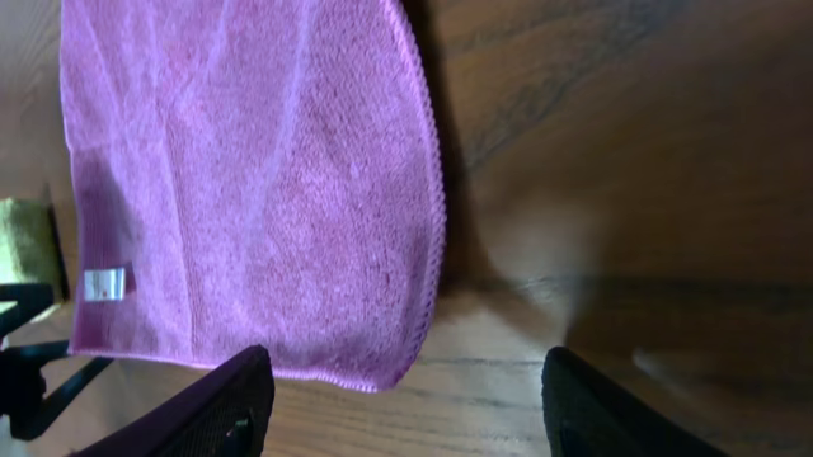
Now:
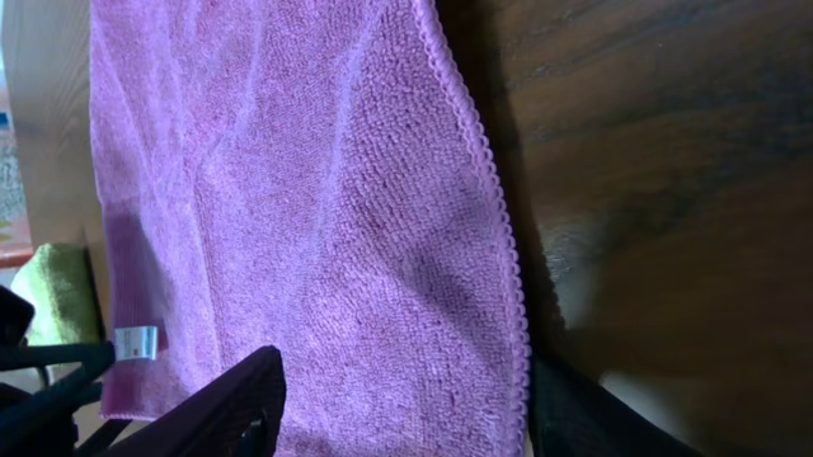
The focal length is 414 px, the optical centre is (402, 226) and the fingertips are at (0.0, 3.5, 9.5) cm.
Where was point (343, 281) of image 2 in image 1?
[300, 186]
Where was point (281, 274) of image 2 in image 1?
[246, 196]
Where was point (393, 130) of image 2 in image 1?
[342, 42]
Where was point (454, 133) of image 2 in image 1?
[391, 45]
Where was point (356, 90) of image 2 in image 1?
[313, 10]
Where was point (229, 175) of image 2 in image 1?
[200, 110]
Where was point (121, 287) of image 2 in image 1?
[89, 233]
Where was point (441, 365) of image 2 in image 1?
[379, 252]
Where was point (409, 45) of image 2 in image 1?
out of view
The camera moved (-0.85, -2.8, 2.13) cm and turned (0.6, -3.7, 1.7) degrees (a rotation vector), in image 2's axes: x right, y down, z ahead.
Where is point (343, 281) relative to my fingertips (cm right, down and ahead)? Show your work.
In image 1: (300, 186)
Lens distortion: small
With the camera's turn undone = (300, 186) rotated by (-0.6, 3.7, -1.7) degrees = (327, 193)
Parallax in y = 193 - 281 = -88 px
Pixels from centre = 193 - 226 = -33 px
Depth = (focal length · move down - pixels from centre · move ahead) / parallax = (414 · (-2.8) - (-33) · 2.13) / (-88) = (-1159.2 - (-70.29)) / (-88) = -1088.91 / (-88) = 12.4 cm
Right of the camera = (x - centre x) · depth / focal length = (343 - 402) · 12.4 / 414 = -1.8 cm
Down from the camera = (y - centre y) · depth / focal length = (281 - 226) · 12.4 / 414 = 1.6 cm
From the fingertips = (right, down, depth) - fingertips = (-1.8, 1.6, 12.4) - (0.0, 3.5, 9.5) = (-1.8, -1.9, 2.9) cm
Would the fingertips close on that exact spot? no
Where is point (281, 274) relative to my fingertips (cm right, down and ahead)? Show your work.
In image 1: (246, 196)
Lens distortion: small
With the camera's turn undone = (246, 196) rotated by (-0.6, 3.7, -1.7) degrees = (275, 205)
Parallax in y = 205 - 274 = -69 px
Pixels from centre = 205 - 226 = -21 px
Depth = (focal length · move down - pixels from centre · move ahead) / parallax = (414 · (-2.8) - (-21) · 2.13) / (-69) = (-1159.2 - (-44.73)) / (-69) = -1114.47 / (-69) = 16.2 cm
Right of the camera = (x - centre x) · depth / focal length = (281 - 402) · 16.2 / 414 = -4.7 cm
Down from the camera = (y - centre y) · depth / focal length = (274 - 226) · 16.2 / 414 = 1.9 cm
From the fingertips = (right, down, depth) - fingertips = (-4.7, 1.9, 16.2) - (0.0, 3.5, 9.5) = (-4.7, -1.6, 6.7) cm
Would the fingertips close on that exact spot? no
